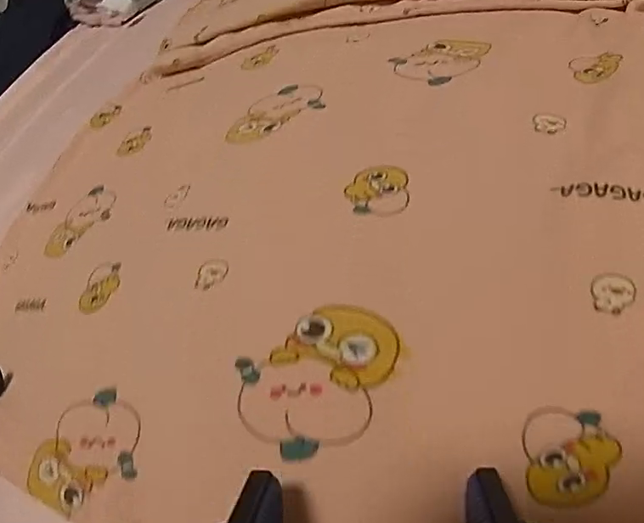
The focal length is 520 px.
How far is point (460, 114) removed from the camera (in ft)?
0.635

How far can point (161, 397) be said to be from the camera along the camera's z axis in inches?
6.16

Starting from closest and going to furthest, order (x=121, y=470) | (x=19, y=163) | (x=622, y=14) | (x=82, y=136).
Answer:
(x=121, y=470) < (x=622, y=14) < (x=82, y=136) < (x=19, y=163)

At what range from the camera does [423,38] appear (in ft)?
0.806

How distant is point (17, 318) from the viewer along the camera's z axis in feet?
0.734

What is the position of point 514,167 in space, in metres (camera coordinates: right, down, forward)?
(0.063, -0.033, 0.165)

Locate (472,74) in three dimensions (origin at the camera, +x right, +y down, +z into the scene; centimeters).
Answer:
(6.2, -8.4, 21.1)

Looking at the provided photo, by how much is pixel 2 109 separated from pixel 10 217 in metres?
0.348

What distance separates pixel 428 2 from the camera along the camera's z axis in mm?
274

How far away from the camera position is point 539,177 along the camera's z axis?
15.8cm

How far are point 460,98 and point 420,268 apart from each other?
8.9 centimetres

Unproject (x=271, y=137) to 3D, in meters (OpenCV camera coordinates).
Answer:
(-0.023, -0.056, 0.227)

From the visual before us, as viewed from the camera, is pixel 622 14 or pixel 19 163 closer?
pixel 622 14

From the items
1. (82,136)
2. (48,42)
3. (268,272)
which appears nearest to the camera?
(268,272)

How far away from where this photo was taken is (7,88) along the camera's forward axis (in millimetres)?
621

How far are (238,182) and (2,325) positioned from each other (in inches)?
5.52

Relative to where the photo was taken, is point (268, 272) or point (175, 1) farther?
point (175, 1)

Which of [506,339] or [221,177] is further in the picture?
[221,177]

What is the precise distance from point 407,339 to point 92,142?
0.884 ft

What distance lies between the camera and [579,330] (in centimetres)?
12.0

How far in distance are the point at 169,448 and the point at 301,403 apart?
0.143 feet

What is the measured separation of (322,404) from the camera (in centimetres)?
13.4

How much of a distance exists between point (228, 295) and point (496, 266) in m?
0.087
